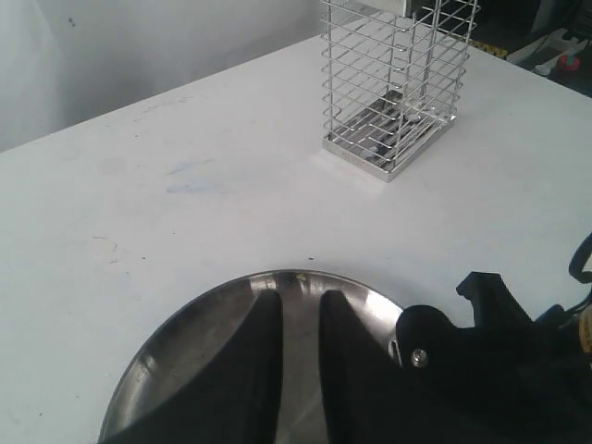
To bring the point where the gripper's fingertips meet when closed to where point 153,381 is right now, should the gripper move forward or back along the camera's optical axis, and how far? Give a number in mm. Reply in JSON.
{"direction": "forward", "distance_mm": 234}

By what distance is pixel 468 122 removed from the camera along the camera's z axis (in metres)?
0.62

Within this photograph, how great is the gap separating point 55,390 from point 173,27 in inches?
20.57

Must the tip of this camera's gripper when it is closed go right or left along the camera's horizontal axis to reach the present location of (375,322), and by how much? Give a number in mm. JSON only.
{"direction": "right", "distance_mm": 66}

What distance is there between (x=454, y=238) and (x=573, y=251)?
114 mm

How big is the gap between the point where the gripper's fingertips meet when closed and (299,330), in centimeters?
27.9

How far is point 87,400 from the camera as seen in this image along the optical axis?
1.139 ft

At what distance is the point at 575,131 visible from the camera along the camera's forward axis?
60.4 cm

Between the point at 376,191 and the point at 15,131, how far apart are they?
1.628 feet

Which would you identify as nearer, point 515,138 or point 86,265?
point 86,265

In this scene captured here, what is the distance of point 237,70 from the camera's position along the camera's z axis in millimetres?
722

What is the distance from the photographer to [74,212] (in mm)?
495

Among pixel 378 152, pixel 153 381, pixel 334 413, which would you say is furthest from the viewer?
pixel 378 152

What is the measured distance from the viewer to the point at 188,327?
382 mm

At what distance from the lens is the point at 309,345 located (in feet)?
1.24

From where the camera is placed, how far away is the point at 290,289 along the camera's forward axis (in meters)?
0.41

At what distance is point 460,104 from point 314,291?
39.7cm

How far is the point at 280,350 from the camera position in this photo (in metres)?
0.10

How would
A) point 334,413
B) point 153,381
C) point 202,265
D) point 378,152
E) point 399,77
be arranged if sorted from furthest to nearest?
1. point 399,77
2. point 378,152
3. point 202,265
4. point 153,381
5. point 334,413

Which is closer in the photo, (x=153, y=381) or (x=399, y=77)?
(x=153, y=381)

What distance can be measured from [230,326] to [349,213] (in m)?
0.18

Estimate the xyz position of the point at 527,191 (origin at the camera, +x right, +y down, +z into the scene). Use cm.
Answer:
(26.3, -1.2, 51.9)

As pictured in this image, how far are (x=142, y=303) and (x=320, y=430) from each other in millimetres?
189

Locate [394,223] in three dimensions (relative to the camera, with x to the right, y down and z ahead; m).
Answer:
(0.105, 0.023, 0.481)

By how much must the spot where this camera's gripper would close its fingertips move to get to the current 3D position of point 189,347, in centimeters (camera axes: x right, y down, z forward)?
(-8.9, 8.7, 25.4)

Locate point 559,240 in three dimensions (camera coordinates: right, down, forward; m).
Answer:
(0.266, 0.039, 0.464)
